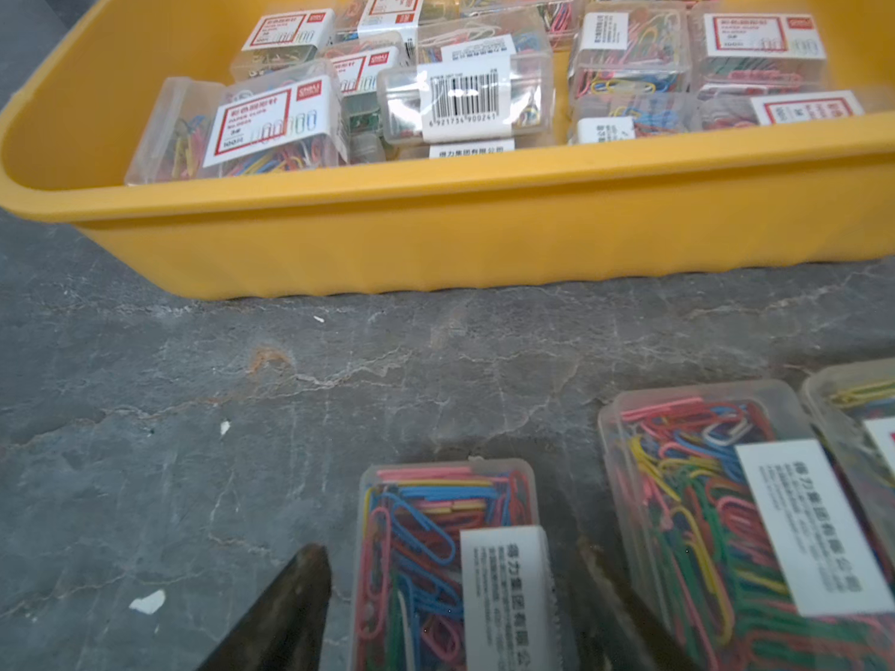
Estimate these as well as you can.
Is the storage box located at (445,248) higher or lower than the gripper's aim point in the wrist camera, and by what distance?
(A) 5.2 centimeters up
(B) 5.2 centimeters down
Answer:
A
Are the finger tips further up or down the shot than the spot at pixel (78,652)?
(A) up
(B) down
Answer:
A
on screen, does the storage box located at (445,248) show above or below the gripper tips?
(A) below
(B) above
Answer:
B
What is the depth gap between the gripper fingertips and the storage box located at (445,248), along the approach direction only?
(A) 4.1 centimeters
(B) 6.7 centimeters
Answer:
B
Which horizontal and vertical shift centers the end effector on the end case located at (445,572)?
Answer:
0.1 centimeters left / 0.6 centimeters down
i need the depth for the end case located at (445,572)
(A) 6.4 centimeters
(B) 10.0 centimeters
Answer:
B
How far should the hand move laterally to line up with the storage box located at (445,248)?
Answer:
0.2 centimeters left
